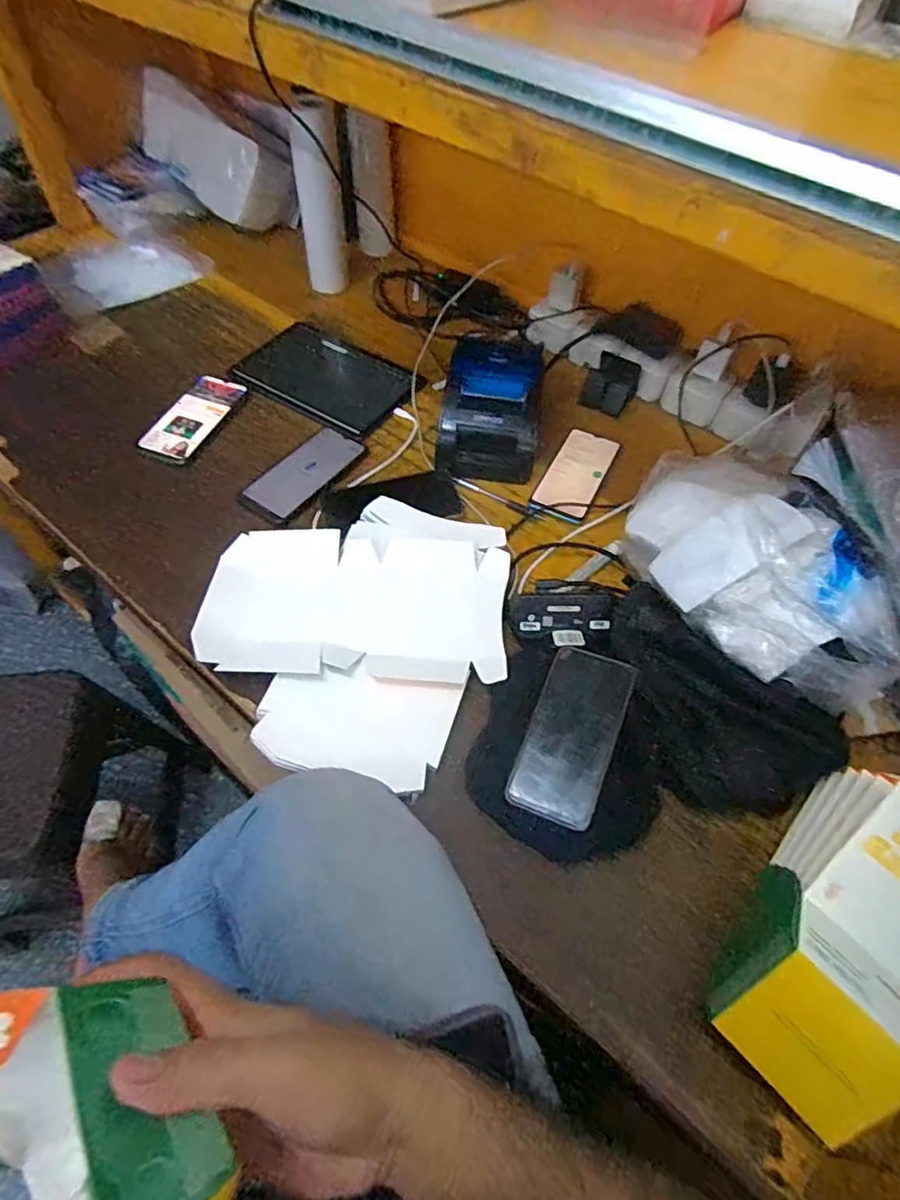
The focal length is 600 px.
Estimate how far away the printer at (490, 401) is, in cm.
77.7
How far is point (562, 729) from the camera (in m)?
0.55
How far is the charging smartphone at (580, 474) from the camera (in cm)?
79.1
